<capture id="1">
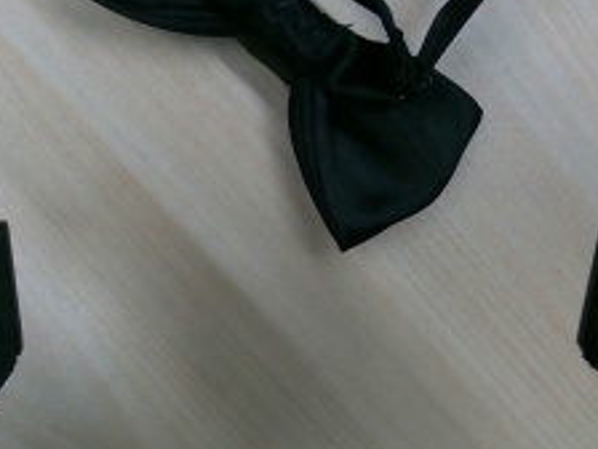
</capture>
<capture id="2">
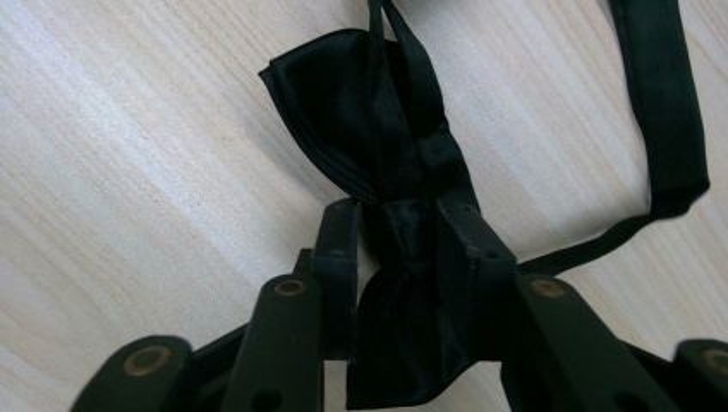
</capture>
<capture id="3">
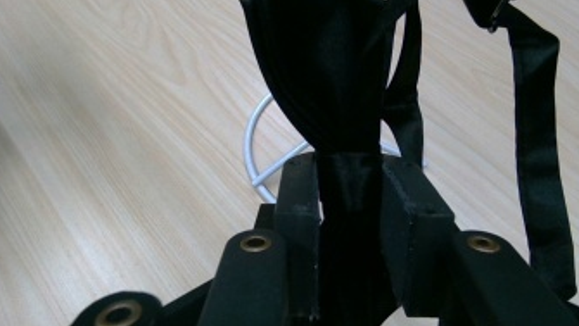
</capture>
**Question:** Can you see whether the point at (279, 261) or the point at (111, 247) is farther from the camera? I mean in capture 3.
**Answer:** That's the point at (111, 247).

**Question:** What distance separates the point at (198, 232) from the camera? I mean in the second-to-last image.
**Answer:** The point at (198, 232) sits about 10.7 cm away.

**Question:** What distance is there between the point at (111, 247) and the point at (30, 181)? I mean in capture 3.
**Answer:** Roughly 8.8 cm.

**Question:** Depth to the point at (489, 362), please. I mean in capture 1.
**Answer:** The point at (489, 362) sits about 15.7 cm away.

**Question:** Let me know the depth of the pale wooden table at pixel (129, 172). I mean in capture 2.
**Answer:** It's roughly 10.3 cm from the lens.

